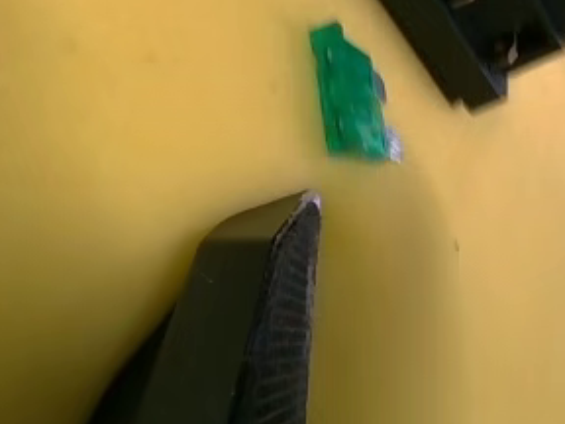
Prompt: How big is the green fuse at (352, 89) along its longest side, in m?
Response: 0.021 m

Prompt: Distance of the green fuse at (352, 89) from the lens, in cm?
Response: 12.1 cm

